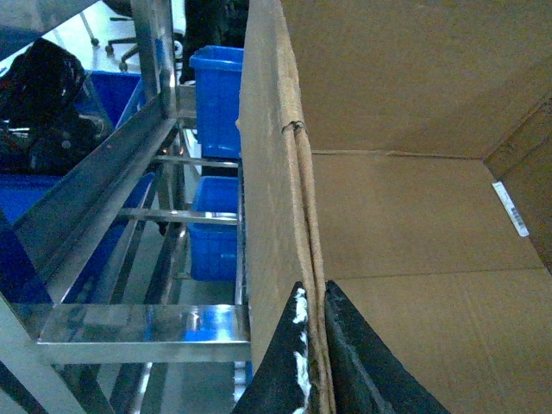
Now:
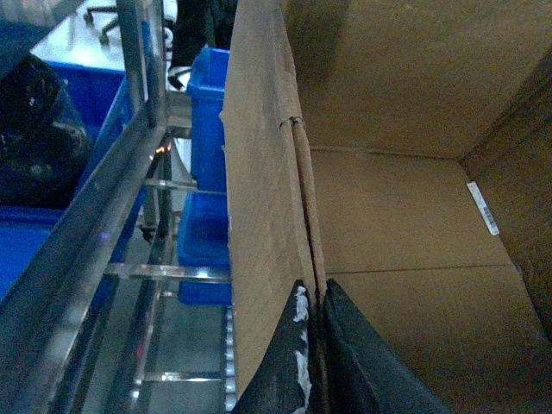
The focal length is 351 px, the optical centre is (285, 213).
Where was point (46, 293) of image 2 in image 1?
[75, 213]
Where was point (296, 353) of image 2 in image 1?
on the gripper
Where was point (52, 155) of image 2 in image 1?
[78, 135]
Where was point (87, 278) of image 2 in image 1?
[108, 211]
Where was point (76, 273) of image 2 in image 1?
[98, 208]
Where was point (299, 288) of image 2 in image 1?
on the gripper
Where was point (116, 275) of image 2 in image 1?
[131, 214]
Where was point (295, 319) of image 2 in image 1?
on the gripper
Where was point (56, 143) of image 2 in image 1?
[82, 125]
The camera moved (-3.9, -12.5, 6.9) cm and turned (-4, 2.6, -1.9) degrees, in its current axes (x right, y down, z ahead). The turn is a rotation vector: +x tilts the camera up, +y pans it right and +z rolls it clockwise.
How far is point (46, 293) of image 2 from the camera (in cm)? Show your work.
In image 1: (75, 213)
Lens distortion: small
Corrected for the turn = (75, 213) rotated by (4, -2.6, 1.9) degrees = (53, 181)
Parallax in y = 181 - 293 = -112 px
Pixels from centre = 181 - 213 = -32 px
Depth = (focal length · move down - pixels from centre · move ahead) / parallax = (351 · (-12.5) - (-32) · 6.9) / (-112) = (-4387.5 - (-220.8)) / (-112) = -4166.7 / (-112) = 37.2 cm
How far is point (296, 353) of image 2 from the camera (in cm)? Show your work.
In image 1: it moves with the camera, so can't triangulate
Depth by eye ≈ 7.0 cm
